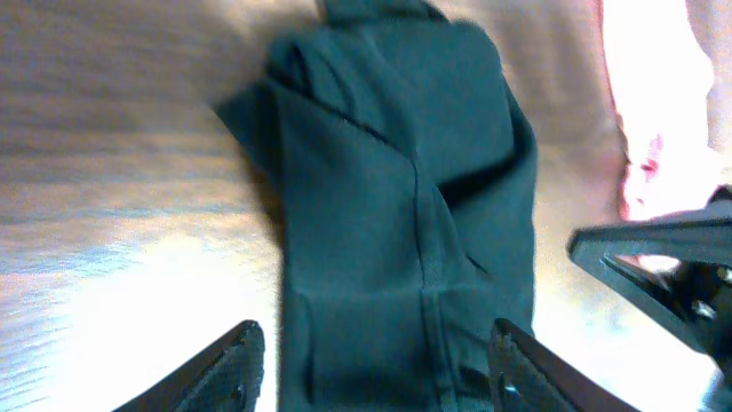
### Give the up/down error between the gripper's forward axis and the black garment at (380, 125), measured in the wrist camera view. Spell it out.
Three centimetres up.

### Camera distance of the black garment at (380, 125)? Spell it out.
Seventeen centimetres.

